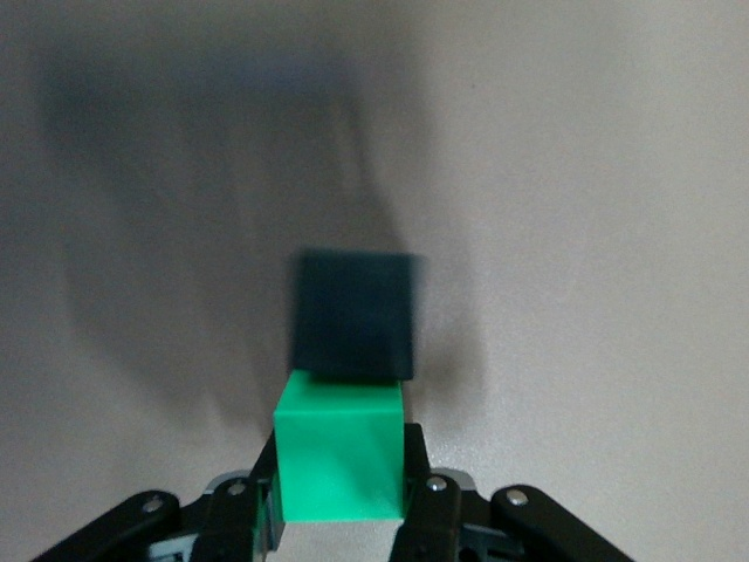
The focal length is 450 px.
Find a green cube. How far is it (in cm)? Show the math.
Location: (339, 430)
Endpoints: (338, 381), (338, 520)
Apparent span = 520 - 381 = 139 px
Real span ≈ 3.9 cm
Depth = focal length × real span / apparent span = 450 × 3.9 / 139 = 12.6 cm
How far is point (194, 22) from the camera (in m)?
0.150
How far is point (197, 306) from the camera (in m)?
0.154
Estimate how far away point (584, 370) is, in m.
0.162
